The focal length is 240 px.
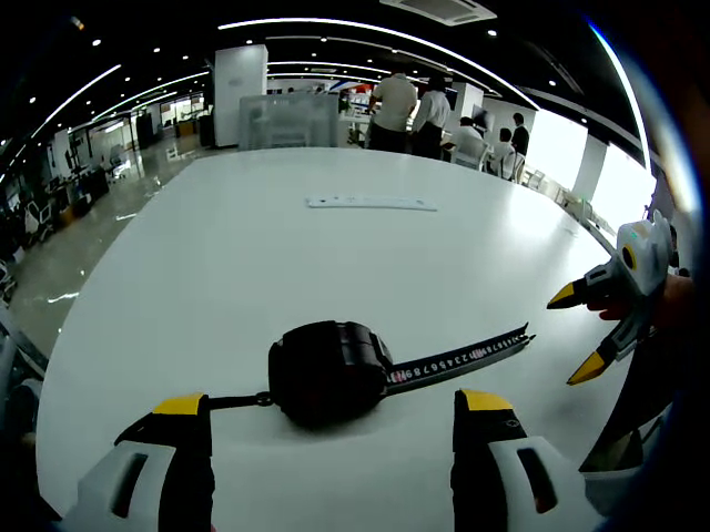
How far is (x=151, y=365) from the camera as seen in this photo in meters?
0.175

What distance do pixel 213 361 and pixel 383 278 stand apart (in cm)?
22.4

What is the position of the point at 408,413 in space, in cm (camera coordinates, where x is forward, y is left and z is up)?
(17.9, -5.9, -11.8)

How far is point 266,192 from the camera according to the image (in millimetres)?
473

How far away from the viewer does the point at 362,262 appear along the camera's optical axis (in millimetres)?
324

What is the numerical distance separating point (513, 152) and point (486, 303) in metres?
3.717

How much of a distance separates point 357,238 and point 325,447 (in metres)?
0.293

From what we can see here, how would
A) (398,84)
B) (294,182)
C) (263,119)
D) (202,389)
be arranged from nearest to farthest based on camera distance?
1. (202,389)
2. (294,182)
3. (263,119)
4. (398,84)

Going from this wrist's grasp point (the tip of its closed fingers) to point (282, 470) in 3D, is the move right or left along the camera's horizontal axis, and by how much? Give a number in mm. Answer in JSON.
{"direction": "left", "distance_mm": 50}

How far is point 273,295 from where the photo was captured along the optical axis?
0.266 metres

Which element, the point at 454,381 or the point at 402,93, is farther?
the point at 402,93

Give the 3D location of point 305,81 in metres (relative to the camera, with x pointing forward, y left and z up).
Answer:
(4.422, 0.939, 5.153)

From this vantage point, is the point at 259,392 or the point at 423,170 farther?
the point at 423,170

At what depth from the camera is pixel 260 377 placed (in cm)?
19.3

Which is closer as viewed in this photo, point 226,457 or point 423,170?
point 226,457

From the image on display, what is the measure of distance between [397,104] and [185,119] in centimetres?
516.1

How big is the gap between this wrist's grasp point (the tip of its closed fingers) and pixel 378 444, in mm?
91

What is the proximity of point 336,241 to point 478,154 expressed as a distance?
350.9 cm

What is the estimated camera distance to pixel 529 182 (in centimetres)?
339.1

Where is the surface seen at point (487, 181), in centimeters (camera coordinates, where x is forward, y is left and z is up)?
(87.1, -67.4, 46.2)

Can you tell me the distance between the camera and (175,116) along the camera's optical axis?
369.1 centimetres

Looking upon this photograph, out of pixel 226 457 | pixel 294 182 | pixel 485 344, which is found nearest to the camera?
pixel 226 457

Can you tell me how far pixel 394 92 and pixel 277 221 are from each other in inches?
121.04

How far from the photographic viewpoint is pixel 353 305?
0.267 metres

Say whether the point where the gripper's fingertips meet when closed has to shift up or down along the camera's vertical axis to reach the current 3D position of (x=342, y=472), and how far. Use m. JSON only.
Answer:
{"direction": "down", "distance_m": 0.091}

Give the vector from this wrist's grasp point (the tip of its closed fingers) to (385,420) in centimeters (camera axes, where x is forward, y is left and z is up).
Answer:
(5.9, -3.4, -6.1)

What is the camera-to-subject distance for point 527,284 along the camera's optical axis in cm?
33.6
